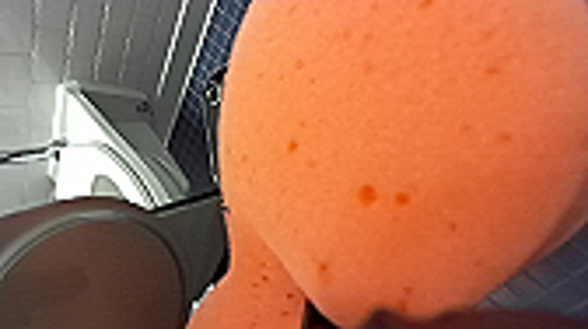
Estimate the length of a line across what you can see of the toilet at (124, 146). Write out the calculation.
Physical span ≈ 34.4 cm
Endpoints: (55, 138), (166, 151)
Span in the image = √((166 - 55)² + (151 - 138)²) = 112 px
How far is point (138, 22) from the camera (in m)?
0.916
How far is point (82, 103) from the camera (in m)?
0.879
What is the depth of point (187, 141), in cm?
123.3
